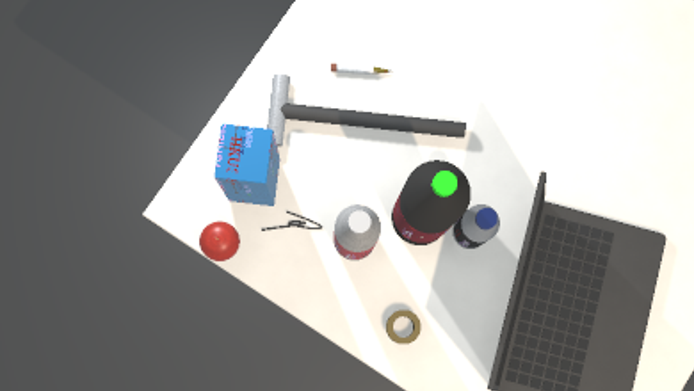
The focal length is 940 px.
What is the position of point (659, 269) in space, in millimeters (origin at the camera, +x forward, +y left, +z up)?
(1436, -485, -115)

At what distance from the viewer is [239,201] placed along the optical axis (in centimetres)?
144.0

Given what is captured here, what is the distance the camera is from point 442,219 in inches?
47.35

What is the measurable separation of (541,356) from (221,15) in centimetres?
141.2

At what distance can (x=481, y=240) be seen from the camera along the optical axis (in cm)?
133.7

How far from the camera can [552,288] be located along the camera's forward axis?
1426mm

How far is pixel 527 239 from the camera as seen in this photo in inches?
49.44

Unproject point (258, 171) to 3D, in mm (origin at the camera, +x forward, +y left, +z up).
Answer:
(1251, 116, 32)

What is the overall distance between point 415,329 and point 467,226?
18.7 centimetres

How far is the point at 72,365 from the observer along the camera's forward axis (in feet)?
7.565

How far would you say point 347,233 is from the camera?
4.166ft

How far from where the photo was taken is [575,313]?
1.420 metres

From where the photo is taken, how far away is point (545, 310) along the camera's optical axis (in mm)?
1420

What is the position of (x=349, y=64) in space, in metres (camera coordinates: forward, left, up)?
(1.475, -0.005, 0.205)
